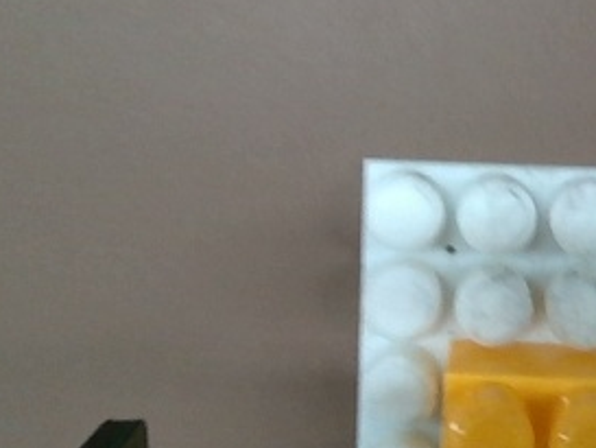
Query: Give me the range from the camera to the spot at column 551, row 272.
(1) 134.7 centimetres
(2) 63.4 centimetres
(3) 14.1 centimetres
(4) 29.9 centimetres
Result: 4
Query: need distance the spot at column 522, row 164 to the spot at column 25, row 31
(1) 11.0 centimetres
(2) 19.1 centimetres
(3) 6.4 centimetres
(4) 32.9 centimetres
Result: 2
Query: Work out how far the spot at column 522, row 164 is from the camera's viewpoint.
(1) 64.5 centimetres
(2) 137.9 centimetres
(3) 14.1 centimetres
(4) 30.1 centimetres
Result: 4
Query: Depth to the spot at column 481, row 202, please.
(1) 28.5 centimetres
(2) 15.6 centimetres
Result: 1
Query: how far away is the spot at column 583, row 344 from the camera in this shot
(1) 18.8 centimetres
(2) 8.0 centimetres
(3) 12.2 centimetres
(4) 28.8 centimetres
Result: 4
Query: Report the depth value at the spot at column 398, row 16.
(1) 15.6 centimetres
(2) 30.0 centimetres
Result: 2
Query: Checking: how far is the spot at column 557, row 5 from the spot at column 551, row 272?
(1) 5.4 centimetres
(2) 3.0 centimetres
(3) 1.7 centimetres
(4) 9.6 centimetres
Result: 4
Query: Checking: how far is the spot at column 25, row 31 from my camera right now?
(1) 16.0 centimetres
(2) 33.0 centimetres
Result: 2
